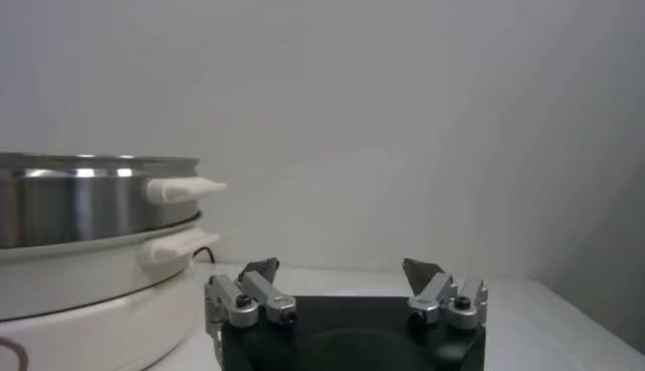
foreground pick, pixel (151,127) vs pixel (161,174) - Pixel (161,174)
3D distance between pixel (419,27) and pixel (627,63) - 373 millimeters
pixel (369,134) / pixel (336,266) distance - 279 millimeters
estimated depth of pixel (475,158) - 638 millimeters
depth of pixel (627,63) - 589 millimeters
pixel (369,134) observed depth - 659 millimeters
